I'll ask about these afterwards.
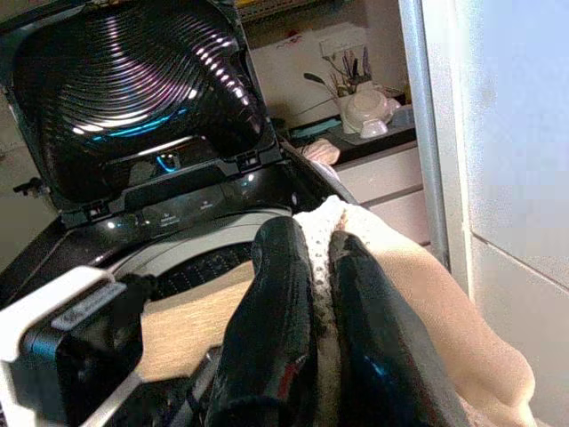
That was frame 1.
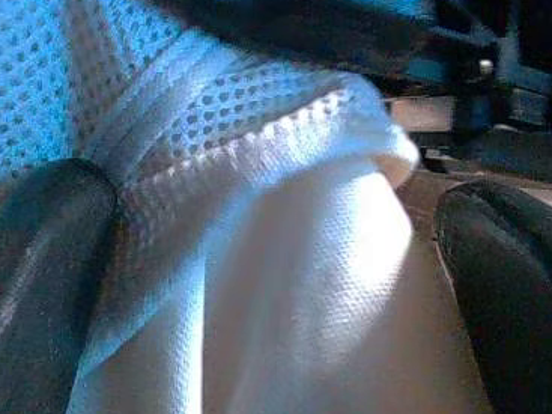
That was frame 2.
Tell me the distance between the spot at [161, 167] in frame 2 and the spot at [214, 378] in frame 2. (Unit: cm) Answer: Roughly 3.2 centimetres.
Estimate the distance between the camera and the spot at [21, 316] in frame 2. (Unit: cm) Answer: Roughly 6.3 centimetres.
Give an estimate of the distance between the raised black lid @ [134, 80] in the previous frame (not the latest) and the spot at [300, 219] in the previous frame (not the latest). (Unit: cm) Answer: Roughly 70.5 centimetres.
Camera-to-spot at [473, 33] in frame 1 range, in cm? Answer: Roughly 27.6 centimetres.
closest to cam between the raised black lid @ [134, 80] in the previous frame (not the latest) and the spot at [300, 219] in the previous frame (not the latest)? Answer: The spot at [300, 219] in the previous frame (not the latest).
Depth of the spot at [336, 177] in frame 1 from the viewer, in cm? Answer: Roughly 63.6 centimetres.
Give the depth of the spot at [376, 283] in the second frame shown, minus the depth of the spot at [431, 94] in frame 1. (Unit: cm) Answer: -24.1 centimetres.
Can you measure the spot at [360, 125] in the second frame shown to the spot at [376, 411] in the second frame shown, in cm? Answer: Roughly 4.2 centimetres.
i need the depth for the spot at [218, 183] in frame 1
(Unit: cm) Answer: Roughly 79.7 centimetres.
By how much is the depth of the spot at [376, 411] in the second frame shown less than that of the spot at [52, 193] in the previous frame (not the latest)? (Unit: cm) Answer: 69.2 centimetres.
